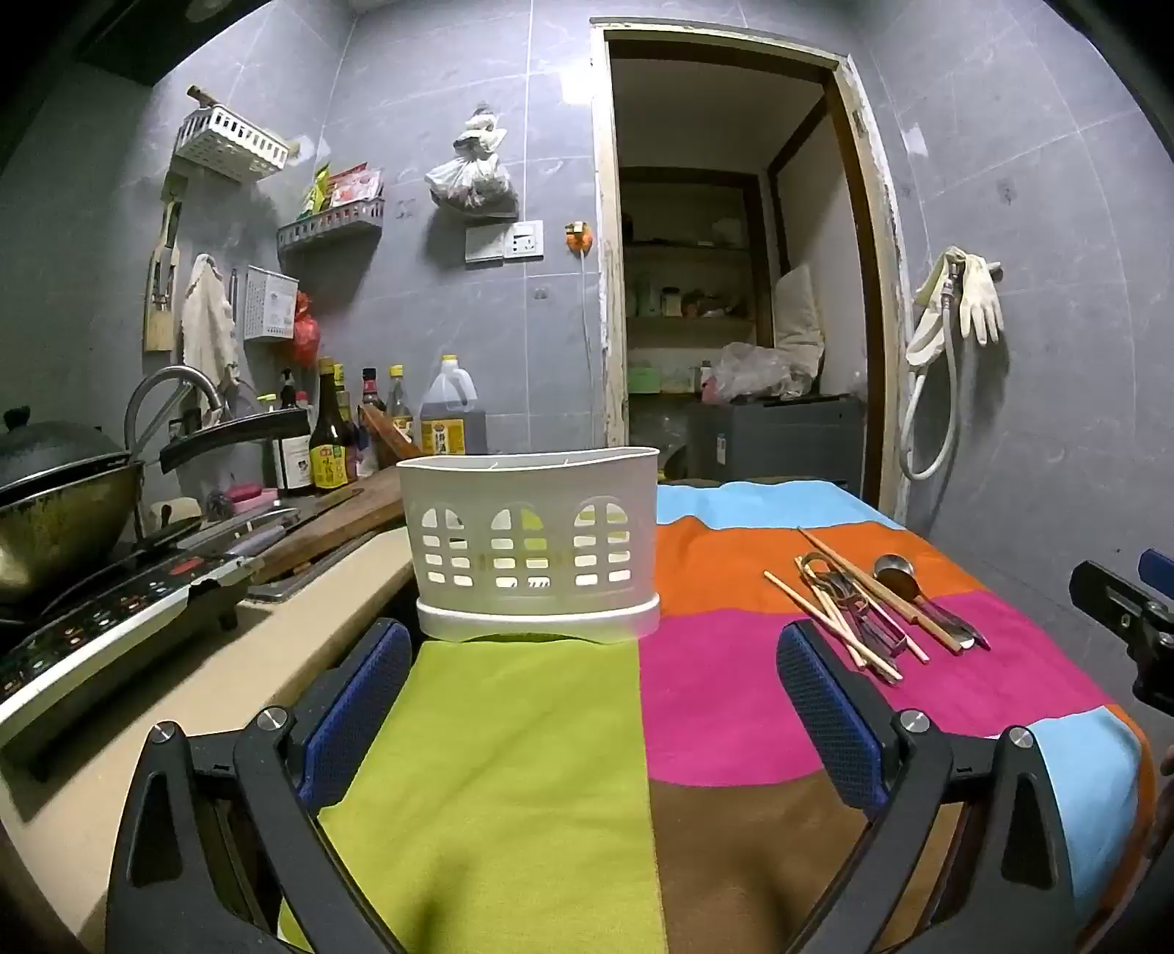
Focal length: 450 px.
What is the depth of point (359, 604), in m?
0.349
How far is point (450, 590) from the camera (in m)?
0.306
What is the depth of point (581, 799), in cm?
16.2
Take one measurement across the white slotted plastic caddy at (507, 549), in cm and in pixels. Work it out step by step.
True size ~ 17.3 cm
Endpoints: (412, 554), (653, 542)
Apparent size = sqrt((653 - 412)**2 + (554 - 542)**2) = 241 px
